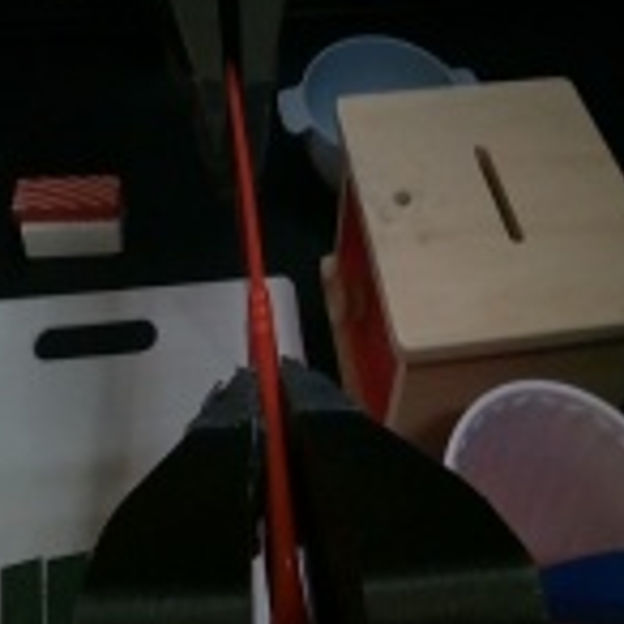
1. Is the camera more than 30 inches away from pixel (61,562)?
no
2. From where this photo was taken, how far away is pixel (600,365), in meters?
It's 0.332 meters away.
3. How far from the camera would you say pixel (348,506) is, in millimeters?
It's roughly 89 millimeters from the lens.
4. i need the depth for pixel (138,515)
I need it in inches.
The camera is 3.4 inches from pixel (138,515).
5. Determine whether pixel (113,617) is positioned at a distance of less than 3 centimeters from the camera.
no
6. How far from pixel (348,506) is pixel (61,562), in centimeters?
That's roughly 25.7 centimeters.
